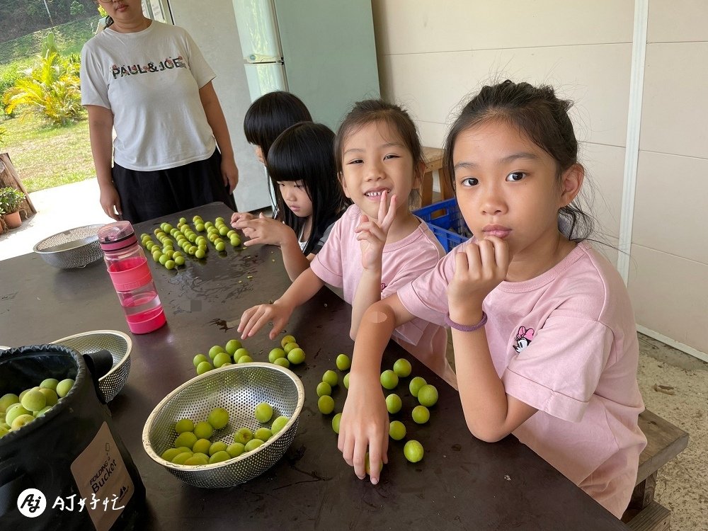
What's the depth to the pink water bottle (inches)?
48.2 inches
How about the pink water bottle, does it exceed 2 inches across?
Yes
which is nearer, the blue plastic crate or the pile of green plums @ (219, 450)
The pile of green plums
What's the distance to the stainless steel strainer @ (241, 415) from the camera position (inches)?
38.1 inches
